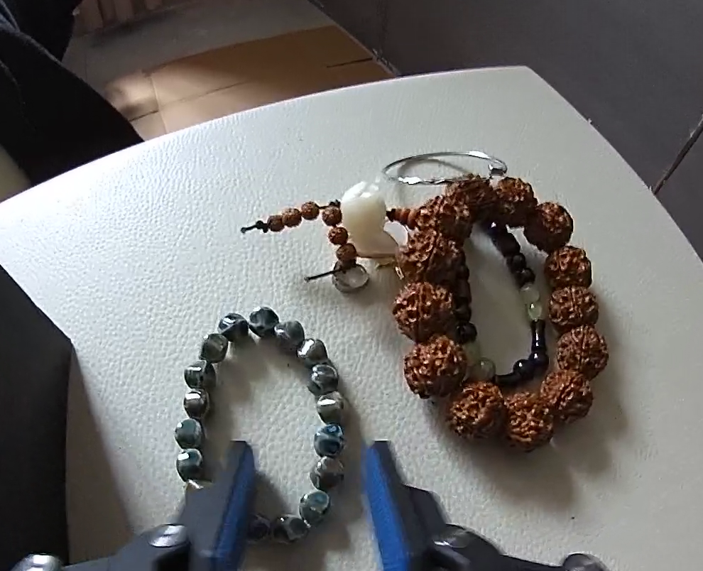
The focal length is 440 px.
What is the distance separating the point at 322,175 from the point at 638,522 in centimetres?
18.1

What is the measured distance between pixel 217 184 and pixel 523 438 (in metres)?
0.147

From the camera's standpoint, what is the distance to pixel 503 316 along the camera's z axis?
0.149m

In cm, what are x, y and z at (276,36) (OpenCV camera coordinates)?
(-18.8, -70.4, 107.1)

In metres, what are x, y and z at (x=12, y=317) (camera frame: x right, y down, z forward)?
(-0.092, 0.006, 0.093)

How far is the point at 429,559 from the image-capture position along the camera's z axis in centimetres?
7.0

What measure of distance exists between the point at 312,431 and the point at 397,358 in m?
0.036

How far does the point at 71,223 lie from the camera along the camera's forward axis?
6.16 inches

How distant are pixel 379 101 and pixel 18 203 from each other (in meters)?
0.183

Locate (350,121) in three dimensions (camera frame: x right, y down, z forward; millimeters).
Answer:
(1, -78, 197)

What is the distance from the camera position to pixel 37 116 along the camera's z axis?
0.484 metres

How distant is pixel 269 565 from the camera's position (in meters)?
0.102

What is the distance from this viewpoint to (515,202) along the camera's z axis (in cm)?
14.8

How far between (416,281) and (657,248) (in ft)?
0.450

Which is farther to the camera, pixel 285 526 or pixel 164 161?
pixel 164 161

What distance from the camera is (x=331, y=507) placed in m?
0.112

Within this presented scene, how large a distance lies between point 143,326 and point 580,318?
5.88 inches

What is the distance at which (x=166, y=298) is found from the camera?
142mm

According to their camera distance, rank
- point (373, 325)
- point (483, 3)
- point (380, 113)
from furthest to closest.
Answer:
point (483, 3)
point (380, 113)
point (373, 325)

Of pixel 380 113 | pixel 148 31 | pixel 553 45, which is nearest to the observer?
pixel 380 113

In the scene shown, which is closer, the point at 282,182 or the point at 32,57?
the point at 282,182

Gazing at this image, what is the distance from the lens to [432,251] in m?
0.131

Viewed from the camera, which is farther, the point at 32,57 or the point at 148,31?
the point at 148,31
